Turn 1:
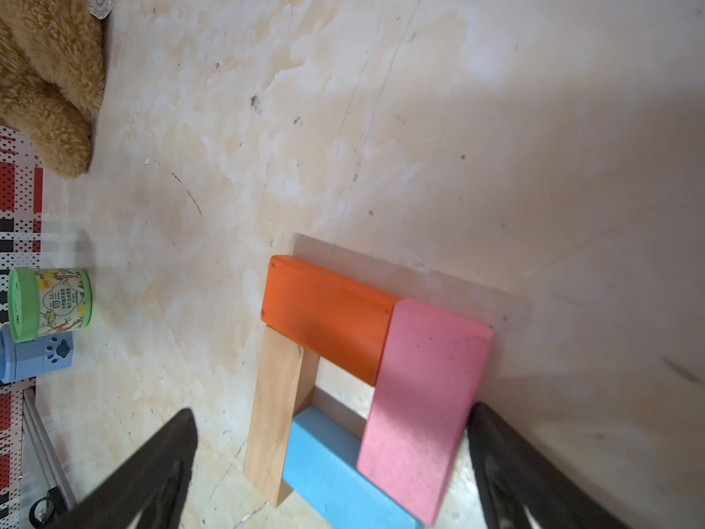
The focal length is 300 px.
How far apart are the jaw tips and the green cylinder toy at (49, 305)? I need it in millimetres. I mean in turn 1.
323
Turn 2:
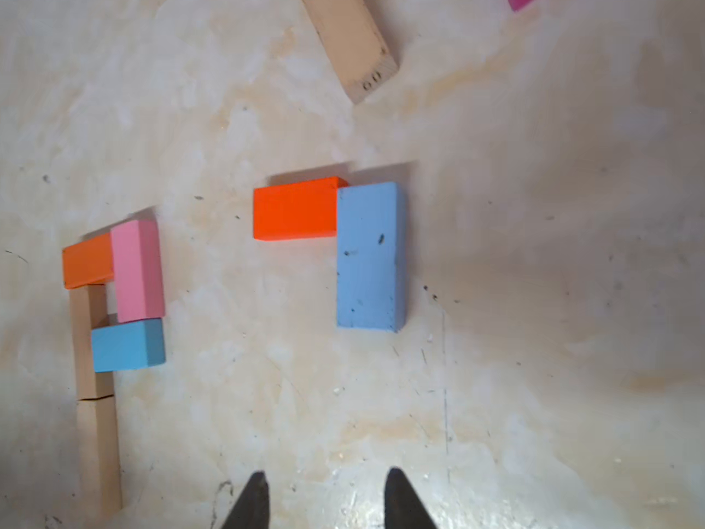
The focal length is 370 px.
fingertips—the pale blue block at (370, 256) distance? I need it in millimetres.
95
